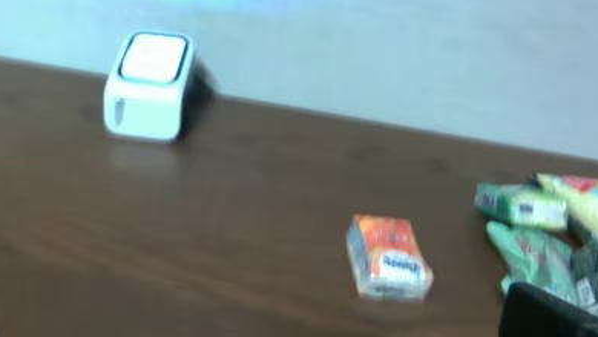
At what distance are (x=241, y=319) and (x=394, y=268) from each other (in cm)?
12.6

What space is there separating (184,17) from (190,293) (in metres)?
0.375

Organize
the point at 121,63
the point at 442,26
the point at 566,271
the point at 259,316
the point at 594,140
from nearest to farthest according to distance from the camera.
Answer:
1. the point at 259,316
2. the point at 566,271
3. the point at 121,63
4. the point at 442,26
5. the point at 594,140

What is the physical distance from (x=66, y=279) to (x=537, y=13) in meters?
0.554

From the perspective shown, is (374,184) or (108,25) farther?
(108,25)

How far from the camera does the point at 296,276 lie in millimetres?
418

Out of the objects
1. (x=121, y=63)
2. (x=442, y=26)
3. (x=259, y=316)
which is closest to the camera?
(x=259, y=316)

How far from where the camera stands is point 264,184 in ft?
1.709

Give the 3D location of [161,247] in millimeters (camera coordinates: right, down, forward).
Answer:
(-119, 68, 420)

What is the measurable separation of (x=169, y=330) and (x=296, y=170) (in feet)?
0.810

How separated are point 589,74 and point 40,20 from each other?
2.271 ft

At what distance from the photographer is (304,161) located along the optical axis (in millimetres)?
570

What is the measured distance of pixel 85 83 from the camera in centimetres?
66.0

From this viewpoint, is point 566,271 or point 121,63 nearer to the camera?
point 566,271

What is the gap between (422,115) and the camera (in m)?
0.660

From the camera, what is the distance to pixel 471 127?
2.177ft

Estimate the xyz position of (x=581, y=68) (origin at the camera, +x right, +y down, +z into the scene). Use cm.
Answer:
(32.0, -11.5, 61.1)

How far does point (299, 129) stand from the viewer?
0.631m

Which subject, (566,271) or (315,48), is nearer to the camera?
(566,271)

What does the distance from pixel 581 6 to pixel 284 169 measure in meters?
0.366

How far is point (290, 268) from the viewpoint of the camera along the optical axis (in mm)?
424

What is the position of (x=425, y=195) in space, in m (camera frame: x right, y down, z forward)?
(0.131, 0.028, 0.548)

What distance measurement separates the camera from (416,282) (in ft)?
1.324
